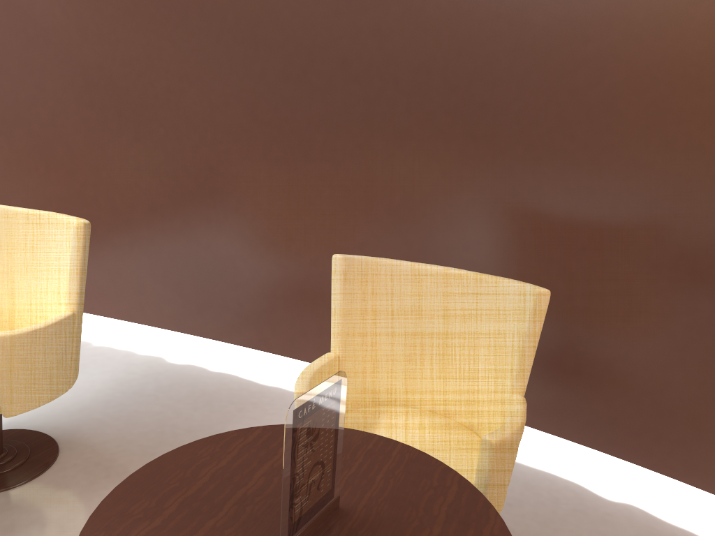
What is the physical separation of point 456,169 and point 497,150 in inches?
8.1

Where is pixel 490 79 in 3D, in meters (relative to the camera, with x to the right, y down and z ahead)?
(0.58, -0.82, 2.69)

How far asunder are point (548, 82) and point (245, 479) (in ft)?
6.56

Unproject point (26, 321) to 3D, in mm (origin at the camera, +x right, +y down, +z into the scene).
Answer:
(-1442, 233, 2696)

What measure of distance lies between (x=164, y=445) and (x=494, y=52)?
224cm

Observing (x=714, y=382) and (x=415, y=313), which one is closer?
(x=415, y=313)

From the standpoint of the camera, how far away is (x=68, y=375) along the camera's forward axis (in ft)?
7.90

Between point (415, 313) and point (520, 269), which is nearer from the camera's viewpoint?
point (415, 313)

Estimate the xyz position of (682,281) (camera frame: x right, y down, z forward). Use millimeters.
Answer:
(1273, 53, 2426)

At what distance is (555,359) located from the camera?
9.13 feet

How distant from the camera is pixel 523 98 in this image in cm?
263

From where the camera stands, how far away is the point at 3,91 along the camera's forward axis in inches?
146

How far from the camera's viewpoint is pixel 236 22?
3.15m

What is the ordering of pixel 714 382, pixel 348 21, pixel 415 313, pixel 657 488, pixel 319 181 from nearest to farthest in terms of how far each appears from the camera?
1. pixel 415 313
2. pixel 714 382
3. pixel 657 488
4. pixel 348 21
5. pixel 319 181

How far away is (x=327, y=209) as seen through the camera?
3185 mm

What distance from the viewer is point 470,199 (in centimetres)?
284

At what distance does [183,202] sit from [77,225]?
4.00 ft

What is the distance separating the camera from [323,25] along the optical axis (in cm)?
298

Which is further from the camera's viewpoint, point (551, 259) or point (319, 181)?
point (319, 181)

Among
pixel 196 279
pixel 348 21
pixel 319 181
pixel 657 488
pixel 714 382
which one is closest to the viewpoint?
pixel 714 382

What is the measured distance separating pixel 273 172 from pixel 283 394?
118 centimetres

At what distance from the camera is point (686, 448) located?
8.28 ft

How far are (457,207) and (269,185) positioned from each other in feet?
3.37
